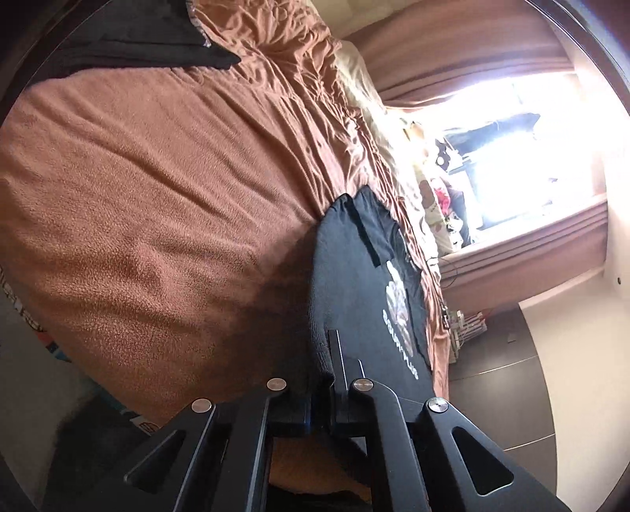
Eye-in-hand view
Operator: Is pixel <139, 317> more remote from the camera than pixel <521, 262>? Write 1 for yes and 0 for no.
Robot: 0
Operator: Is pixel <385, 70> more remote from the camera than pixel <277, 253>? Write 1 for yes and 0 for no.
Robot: 1
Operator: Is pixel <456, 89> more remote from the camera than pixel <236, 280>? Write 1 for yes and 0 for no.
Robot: 1
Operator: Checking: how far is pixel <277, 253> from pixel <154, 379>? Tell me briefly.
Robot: Around 17.0cm, point to point.
